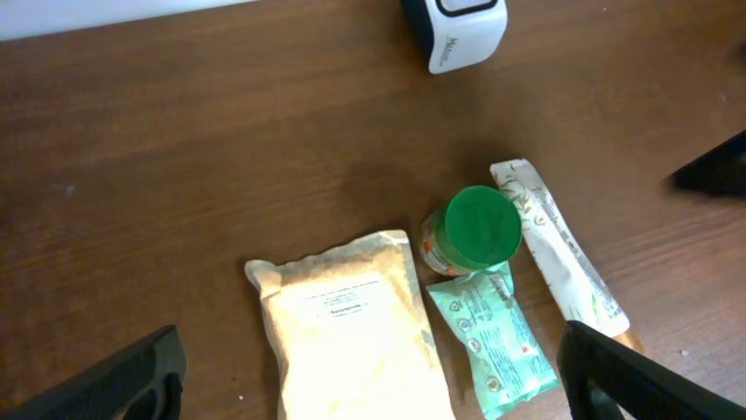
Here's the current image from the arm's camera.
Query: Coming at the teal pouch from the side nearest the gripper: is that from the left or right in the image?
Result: left
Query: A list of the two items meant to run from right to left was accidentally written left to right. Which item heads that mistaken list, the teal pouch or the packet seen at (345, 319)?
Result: the packet
